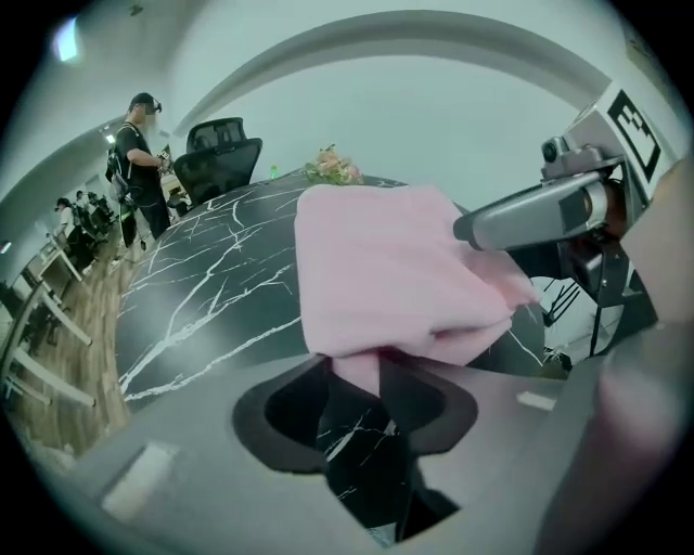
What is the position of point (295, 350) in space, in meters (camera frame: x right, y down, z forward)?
(-0.042, 0.061, 0.117)

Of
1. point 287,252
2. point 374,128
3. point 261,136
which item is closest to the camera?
point 287,252

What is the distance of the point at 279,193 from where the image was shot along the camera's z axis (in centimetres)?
39.5

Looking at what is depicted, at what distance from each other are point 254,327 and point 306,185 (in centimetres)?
44.6

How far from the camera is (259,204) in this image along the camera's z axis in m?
0.337

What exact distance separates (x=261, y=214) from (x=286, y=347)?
281mm

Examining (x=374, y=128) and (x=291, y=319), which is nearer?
(x=291, y=319)

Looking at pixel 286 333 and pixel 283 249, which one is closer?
pixel 286 333

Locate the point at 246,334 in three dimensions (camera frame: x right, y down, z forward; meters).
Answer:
(-0.089, 0.054, 0.122)

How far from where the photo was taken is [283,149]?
99.2 cm

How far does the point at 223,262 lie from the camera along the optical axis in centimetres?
18.7

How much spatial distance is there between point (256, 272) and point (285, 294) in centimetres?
5.4

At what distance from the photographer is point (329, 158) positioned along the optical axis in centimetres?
37.7

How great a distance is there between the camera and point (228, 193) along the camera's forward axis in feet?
1.383

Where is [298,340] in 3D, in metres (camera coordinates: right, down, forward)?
(-0.041, 0.056, 0.123)

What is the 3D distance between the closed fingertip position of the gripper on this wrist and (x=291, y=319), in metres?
0.067

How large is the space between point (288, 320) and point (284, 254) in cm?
9.9

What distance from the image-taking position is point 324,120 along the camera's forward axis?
2.469ft

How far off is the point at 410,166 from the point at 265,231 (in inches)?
31.42

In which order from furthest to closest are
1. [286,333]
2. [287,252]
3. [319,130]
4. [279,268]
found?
[319,130], [287,252], [279,268], [286,333]

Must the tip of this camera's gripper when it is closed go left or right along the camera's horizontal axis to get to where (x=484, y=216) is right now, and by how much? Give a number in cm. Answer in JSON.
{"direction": "right", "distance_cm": 7.7}

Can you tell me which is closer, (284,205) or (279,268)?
(279,268)

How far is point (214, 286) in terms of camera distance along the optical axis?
0.157 m

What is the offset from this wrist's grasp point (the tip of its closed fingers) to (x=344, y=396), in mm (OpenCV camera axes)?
(-12, 43, -1)

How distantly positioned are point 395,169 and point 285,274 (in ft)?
2.812

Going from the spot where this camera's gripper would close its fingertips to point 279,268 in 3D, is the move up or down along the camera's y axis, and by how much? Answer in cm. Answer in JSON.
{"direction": "up", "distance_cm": 5.8}

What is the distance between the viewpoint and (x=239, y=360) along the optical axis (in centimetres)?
10.5
